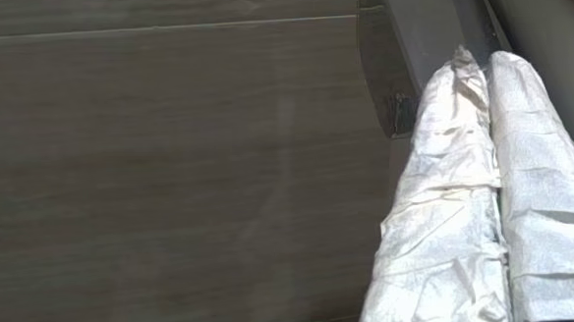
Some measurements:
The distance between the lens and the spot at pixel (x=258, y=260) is 49.6 cm.
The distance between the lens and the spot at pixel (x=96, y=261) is 46.6 cm.
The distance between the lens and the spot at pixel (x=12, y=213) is 42.3 cm.
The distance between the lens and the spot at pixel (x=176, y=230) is 45.9 cm.
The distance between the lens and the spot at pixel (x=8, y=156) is 39.4 cm.
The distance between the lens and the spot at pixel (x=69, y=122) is 38.5 cm.
